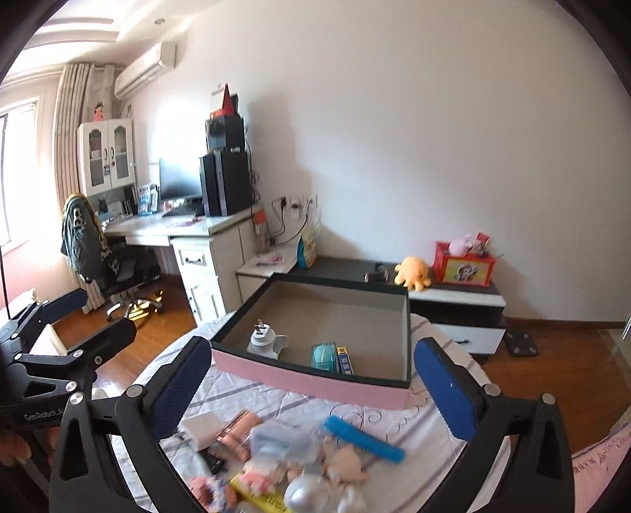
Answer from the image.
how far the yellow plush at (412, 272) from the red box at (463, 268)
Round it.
Roughly 0.31 m

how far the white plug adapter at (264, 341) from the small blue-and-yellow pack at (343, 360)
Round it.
Roughly 0.12 m

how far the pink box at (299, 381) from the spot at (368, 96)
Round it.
Roughly 1.42 m

